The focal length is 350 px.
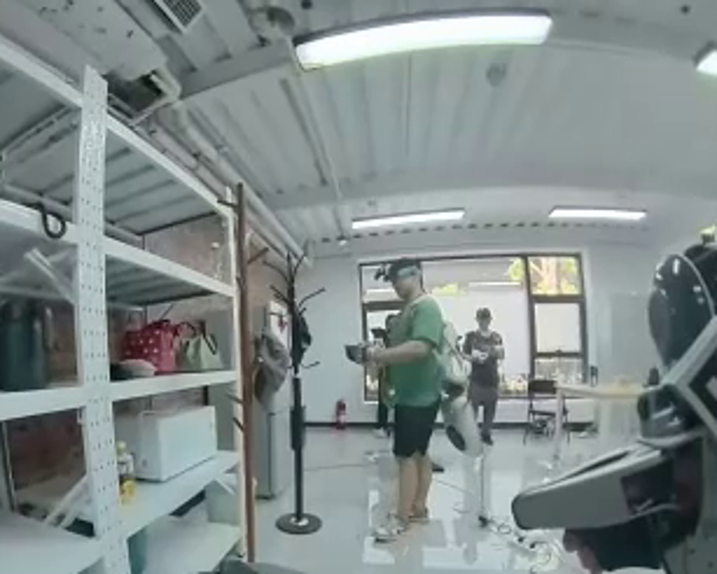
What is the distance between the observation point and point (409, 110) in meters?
2.91

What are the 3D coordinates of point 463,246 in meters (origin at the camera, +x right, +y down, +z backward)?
(1.597, -0.644, -5.880)

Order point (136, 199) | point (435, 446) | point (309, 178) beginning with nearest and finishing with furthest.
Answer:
point (136, 199) → point (309, 178) → point (435, 446)

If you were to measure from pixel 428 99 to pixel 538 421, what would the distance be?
4.32 meters

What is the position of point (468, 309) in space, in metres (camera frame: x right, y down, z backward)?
(1.699, 0.297, -5.860)

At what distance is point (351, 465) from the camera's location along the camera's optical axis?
3300mm

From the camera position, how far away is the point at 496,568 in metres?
1.52

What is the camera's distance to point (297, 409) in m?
2.05

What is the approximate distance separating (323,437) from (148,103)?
422.8 centimetres

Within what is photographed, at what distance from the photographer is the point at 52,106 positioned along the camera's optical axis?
768 mm

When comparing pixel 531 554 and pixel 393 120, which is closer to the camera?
pixel 531 554

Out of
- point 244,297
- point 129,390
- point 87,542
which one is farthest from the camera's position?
point 244,297

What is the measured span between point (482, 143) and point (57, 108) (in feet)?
11.01

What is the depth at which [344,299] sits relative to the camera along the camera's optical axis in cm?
553.3

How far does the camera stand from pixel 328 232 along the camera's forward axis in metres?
5.34

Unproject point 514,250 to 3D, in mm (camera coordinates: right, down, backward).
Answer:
(2421, -622, -5917)

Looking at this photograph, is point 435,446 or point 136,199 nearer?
point 136,199

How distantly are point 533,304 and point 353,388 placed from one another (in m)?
3.19

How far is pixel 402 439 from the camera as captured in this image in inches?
83.45

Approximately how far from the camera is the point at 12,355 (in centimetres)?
50.3

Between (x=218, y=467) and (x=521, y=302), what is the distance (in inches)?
222.64

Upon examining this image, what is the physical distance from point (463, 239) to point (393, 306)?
1.51 meters
